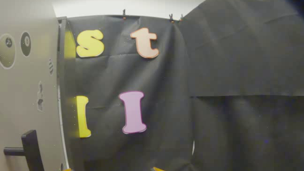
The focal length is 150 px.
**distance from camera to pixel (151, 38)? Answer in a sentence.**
The photo places pixel (151, 38) at a depth of 1057 mm.

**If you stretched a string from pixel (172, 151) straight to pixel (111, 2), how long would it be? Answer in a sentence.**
distance from pixel (172, 151) to pixel (111, 2) is roughly 1401 mm

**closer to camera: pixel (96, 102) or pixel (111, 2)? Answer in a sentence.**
Between pixel (96, 102) and pixel (111, 2), the one closer to the camera is pixel (96, 102).

